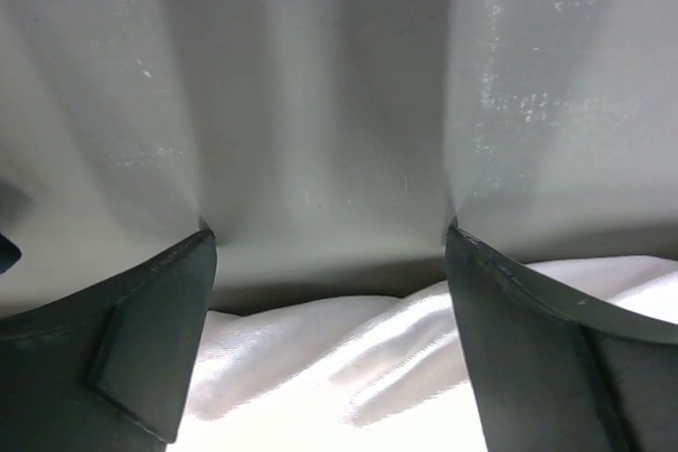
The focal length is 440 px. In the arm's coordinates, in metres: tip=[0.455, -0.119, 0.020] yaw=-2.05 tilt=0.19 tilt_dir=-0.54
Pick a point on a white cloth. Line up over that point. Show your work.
White cloth: pixel (344, 373)
Spot straight below the gripper: (328, 240)
Offset right in the image ≈ 0.005 m
Offset up in the image ≈ -0.033 m
Image right, in the arm's axes = (cos(yaw), sin(yaw)) = (cos(-2.05), sin(-2.05)) = (-0.461, -0.887)
Image up, in the arm's axes = (-sin(yaw), cos(yaw)) = (0.887, -0.461)
Move = offset right * image right + offset up * image up = 0.005 * (-0.461, -0.887) + (-0.033) * (0.887, -0.461) = (-0.032, 0.011) m
Target = tip + move = (0.455, -0.119) + (-0.032, 0.011) = (0.423, -0.108) m
Length of the move = sqrt((-0.032)^2 + 0.011^2) = 0.034 m
Lined up to begin with (within 0.02 m)? 0.034 >= 0.02, so no
